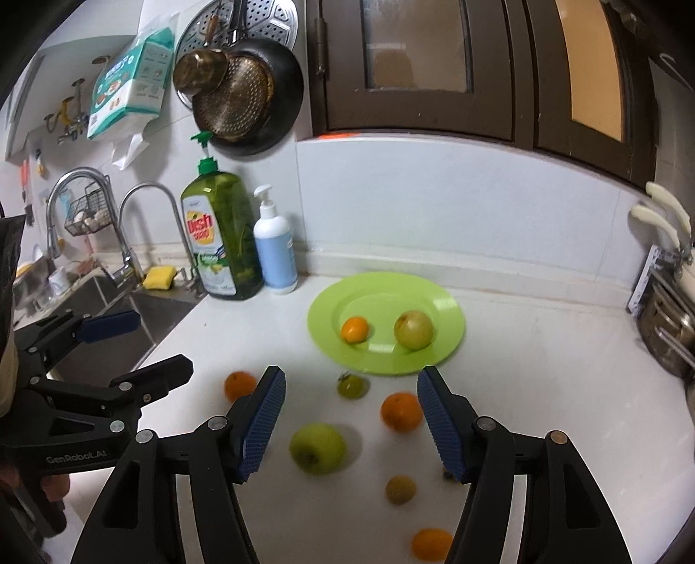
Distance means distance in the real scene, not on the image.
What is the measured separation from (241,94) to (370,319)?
41.3 cm

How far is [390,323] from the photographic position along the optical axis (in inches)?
14.83

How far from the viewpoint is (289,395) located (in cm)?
28.7

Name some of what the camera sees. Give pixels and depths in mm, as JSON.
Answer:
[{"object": "green plate", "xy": [448, 313], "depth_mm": 370}, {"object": "tabletop", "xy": [543, 391], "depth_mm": 257}, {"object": "pale apple", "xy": [414, 330], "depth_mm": 306}]

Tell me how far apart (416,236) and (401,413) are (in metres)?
0.303

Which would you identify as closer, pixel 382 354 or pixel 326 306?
pixel 382 354

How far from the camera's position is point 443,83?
0.335 m

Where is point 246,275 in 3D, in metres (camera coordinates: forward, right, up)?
(0.432, -0.179, 0.040)

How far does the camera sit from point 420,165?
14.34 inches

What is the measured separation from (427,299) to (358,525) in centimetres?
32.6

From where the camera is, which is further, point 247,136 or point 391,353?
point 247,136

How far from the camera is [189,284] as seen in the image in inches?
18.30

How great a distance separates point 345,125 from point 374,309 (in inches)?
13.02

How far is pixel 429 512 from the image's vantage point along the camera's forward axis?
17.0 cm

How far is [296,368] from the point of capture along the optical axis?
322 millimetres

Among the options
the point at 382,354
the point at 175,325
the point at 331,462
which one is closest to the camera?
the point at 331,462

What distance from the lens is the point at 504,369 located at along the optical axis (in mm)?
295

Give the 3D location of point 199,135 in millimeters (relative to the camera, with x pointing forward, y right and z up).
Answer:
(306, -234, 251)
